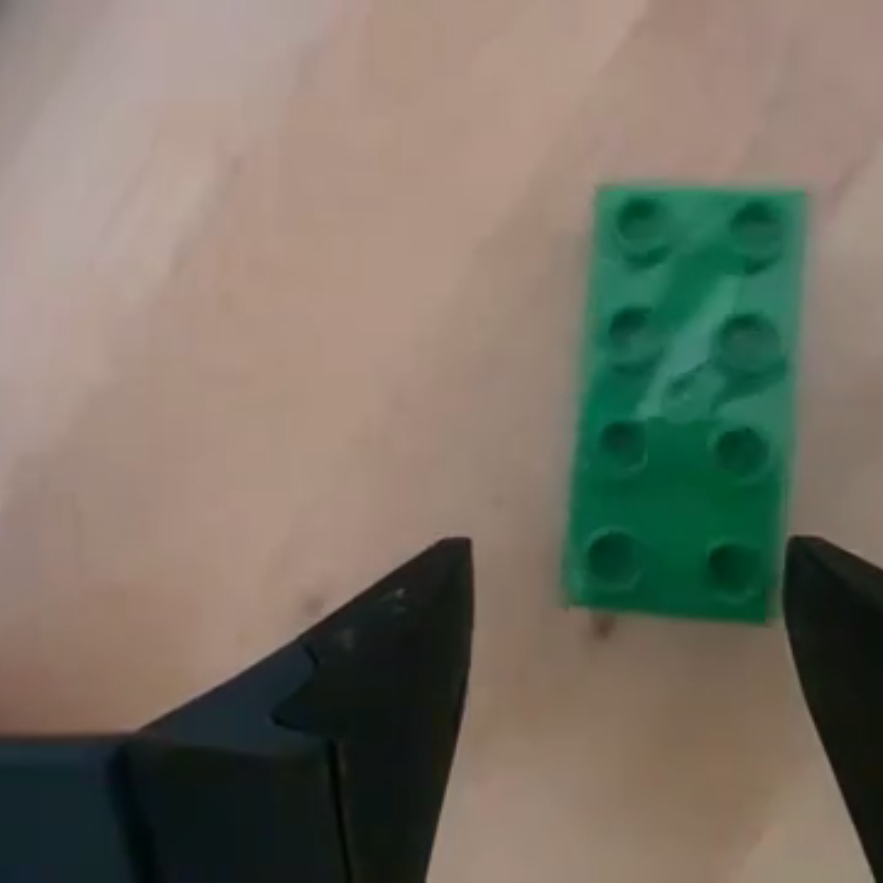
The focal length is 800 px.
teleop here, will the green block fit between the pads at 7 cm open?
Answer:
Yes.
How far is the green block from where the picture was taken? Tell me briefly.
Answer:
Roughly 11.5 cm from the viewpoint.
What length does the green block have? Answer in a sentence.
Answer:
My estimate is 6.2 cm.
